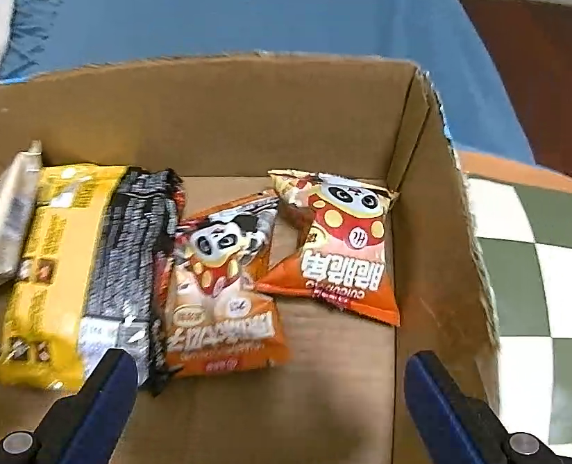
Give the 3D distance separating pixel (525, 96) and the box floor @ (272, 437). approximately 59.2 in
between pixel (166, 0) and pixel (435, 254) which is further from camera pixel (166, 0)
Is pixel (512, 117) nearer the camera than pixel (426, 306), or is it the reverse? pixel (426, 306)
